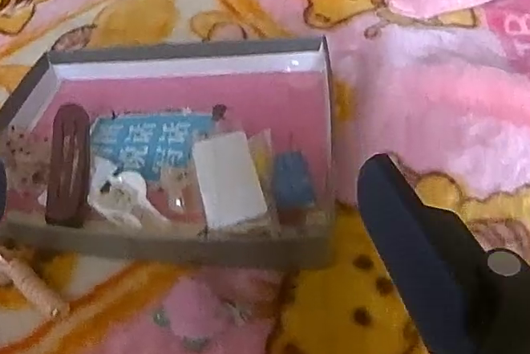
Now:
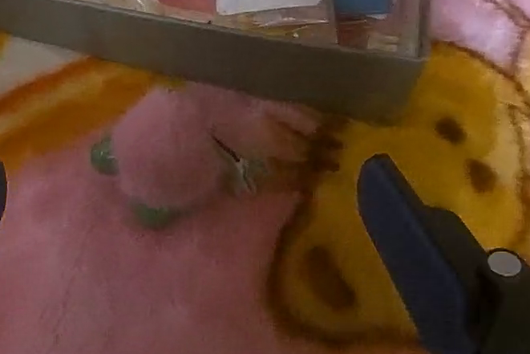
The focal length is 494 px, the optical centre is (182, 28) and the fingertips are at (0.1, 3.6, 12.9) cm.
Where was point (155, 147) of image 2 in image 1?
[188, 308]
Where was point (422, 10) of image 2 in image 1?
[337, 195]
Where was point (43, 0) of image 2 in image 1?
[99, 234]
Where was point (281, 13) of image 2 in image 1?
[246, 222]
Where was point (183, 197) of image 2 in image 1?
[209, 331]
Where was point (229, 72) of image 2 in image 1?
[222, 258]
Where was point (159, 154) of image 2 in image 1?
[191, 311]
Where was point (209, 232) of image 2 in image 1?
[227, 346]
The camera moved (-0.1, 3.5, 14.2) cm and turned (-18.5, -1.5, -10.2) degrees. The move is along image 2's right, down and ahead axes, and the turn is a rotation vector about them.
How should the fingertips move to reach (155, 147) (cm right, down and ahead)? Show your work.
Match in image 1: (188, 308)
Lens distortion: too large to triangulate
Estimated depth: about 15.2 cm
Right of the camera = (x - centre x) * depth / focal length = (155 - 182) * 15.2 / 494 = -0.8 cm
Down from the camera = (y - centre y) * depth / focal length = (147 - 28) * 15.2 / 494 = 3.7 cm
From the fingertips = (right, down, depth) - fingertips = (-0.8, 3.7, 15.2) - (0.1, 3.6, 12.9) = (-0.9, 0.1, 2.3) cm
Would the fingertips close on that exact spot? no
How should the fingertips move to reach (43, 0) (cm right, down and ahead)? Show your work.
Match in image 1: (99, 234)
Lens distortion: too large to triangulate
Estimated depth: about 19.7 cm
Right of the camera: about -5.7 cm
Down from the camera: about -1.2 cm
From the fingertips = (right, down, depth) - fingertips = (-5.7, -1.2, 19.7) - (0.1, 3.6, 12.9) = (-5.8, -4.8, 6.8) cm
Would the fingertips close on that exact spot? no
